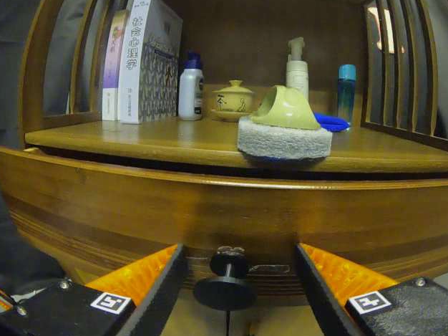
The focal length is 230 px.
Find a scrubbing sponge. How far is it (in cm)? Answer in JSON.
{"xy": [268, 141], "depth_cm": 16.4}
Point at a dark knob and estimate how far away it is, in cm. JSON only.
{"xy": [223, 291], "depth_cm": 10.6}
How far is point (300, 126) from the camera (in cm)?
16.7
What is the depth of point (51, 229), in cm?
15.4
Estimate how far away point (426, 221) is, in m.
0.132
